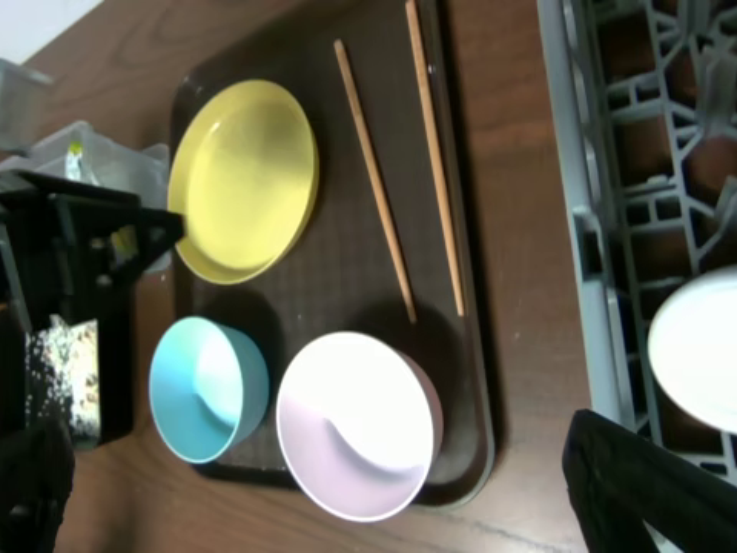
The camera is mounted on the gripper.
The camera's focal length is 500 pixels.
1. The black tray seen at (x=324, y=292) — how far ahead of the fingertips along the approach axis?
Approximately 286 millimeters
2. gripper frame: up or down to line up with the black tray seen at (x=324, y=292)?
Down
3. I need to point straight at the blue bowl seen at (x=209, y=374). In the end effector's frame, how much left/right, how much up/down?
Left 96 millimeters, down 210 millimeters
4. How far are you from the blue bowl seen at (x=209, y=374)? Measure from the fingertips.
Approximately 391 millimeters
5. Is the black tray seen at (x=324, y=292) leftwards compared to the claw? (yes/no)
No
